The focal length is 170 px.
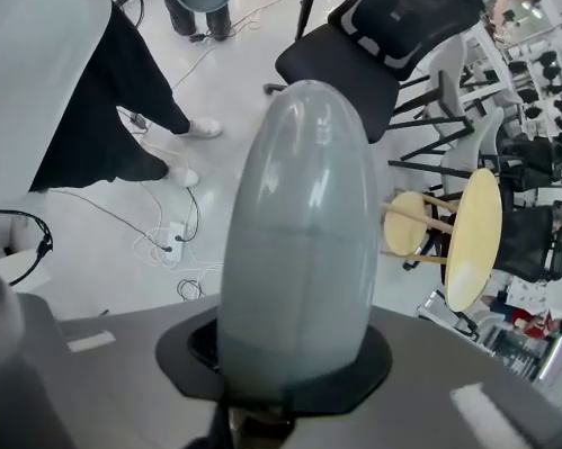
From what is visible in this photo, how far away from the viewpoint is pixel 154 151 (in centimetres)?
80.5

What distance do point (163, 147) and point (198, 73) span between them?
52.3cm

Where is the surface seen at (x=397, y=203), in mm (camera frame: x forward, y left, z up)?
(832, -642, 108)

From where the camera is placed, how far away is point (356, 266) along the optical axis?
0.163ft

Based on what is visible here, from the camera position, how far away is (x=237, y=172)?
0.921 metres

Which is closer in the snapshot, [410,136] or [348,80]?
[348,80]

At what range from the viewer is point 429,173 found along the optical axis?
1164mm

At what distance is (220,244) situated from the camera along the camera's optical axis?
0.975 m

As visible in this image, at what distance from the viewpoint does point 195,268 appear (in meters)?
0.971

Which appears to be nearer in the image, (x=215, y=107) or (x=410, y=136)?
(x=215, y=107)

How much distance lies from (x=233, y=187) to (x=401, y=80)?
42.37 inches

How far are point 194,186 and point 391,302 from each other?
5.820 feet

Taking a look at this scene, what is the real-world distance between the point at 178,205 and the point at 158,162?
0.287 meters

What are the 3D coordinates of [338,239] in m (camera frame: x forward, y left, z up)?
(0.048, -0.017, -0.004)

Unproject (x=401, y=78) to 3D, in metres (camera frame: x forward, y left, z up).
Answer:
(0.557, -0.607, 0.708)

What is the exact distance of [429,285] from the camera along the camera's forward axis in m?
1.380

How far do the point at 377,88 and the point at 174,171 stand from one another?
42.64 inches

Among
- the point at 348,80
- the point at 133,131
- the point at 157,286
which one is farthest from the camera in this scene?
the point at 157,286

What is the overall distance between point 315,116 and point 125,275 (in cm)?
141.2

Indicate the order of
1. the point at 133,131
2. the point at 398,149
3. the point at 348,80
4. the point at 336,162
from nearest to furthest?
the point at 336,162, the point at 348,80, the point at 133,131, the point at 398,149

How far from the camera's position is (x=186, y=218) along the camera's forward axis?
91.3 cm

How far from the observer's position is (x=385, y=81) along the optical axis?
0.543m

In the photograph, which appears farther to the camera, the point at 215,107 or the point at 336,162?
the point at 215,107
